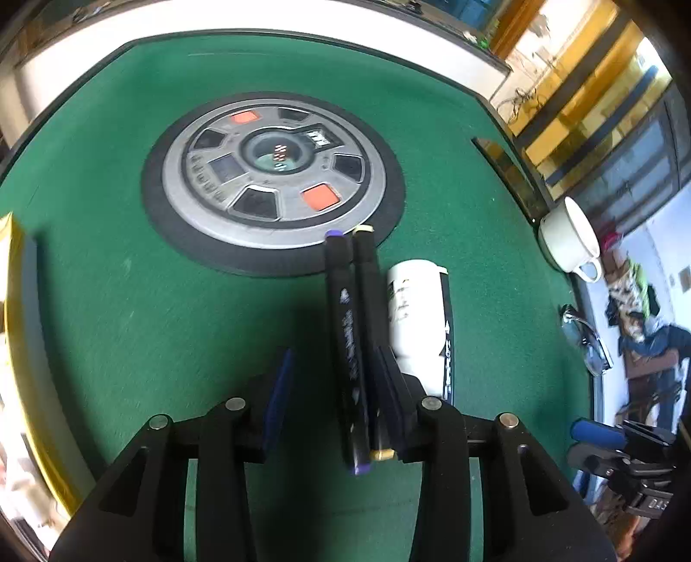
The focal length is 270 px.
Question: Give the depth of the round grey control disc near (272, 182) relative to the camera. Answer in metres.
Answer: Approx. 0.183m

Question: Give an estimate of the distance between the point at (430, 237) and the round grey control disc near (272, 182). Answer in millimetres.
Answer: Approx. 132mm

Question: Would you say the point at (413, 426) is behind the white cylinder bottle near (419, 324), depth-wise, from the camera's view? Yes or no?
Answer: No

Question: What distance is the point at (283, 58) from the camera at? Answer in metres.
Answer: Approx. 0.288m

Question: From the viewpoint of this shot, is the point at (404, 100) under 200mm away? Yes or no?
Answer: No

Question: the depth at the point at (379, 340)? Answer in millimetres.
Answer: Approx. 135mm

